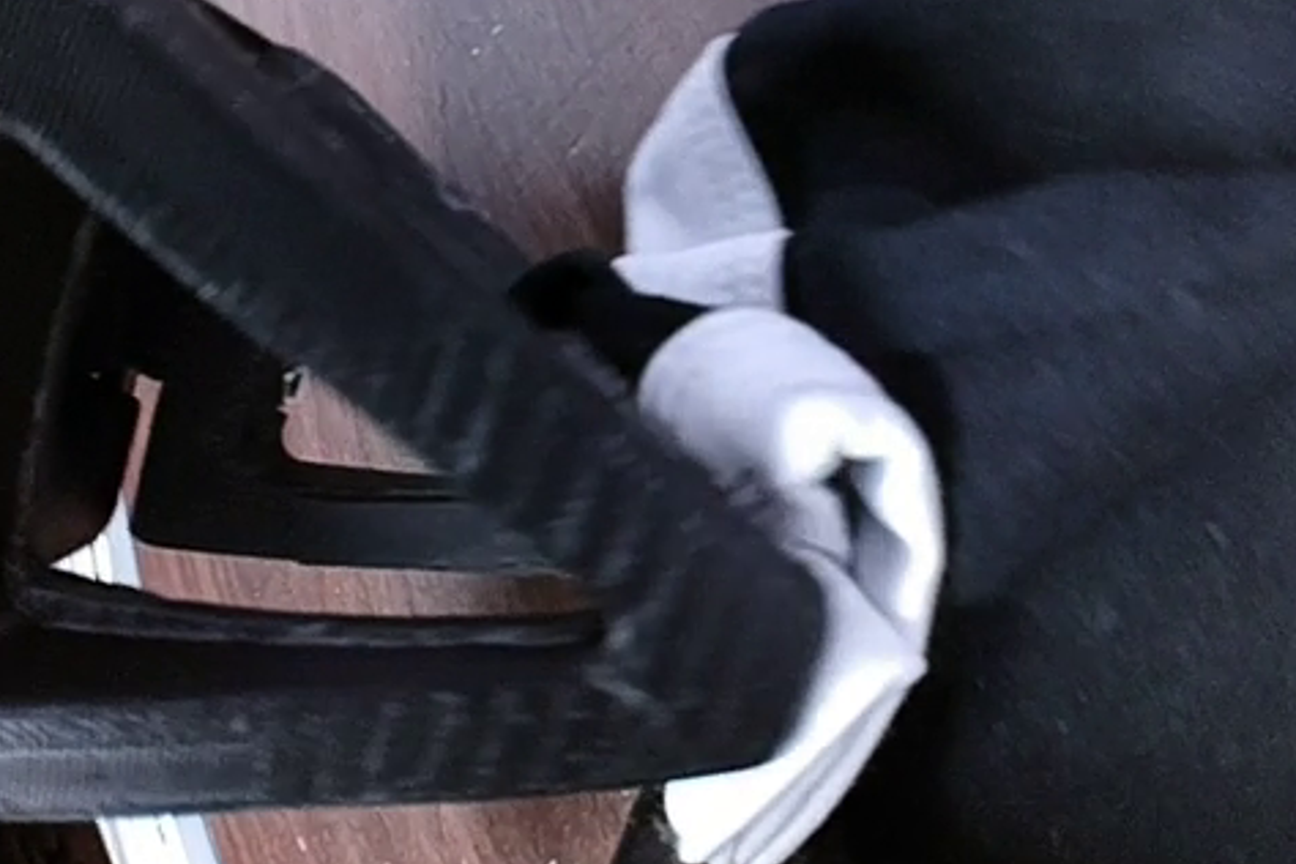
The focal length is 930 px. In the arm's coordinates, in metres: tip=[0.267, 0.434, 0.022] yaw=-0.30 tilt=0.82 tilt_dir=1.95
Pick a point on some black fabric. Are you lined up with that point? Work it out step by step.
Black fabric: at (1179, 198)
Going straight down, the gripper lands at: (774, 780)
Gap right in the picture ≈ 0.048 m
Gap up in the picture ≈ 0.060 m
Picture right, in the arm's axes = (cos(yaw), sin(yaw)) = (cos(-0.30), sin(-0.30)) = (0.955, -0.296)
Picture up, in the arm's axes = (-sin(yaw), cos(yaw)) = (0.296, 0.955)
Move = gap right × picture right + gap up × picture up = 0.048 × (0.955, -0.296) + 0.060 × (0.296, 0.955) = (0.064, 0.043) m
Target = tip + move = (0.267, 0.434) + (0.064, 0.043) = (0.331, 0.477) m
Distance to move = √(0.064² + 0.043²) = 0.077 m
Lined up (within 0.02 m)? 0.077 ≥ 0.02, so no
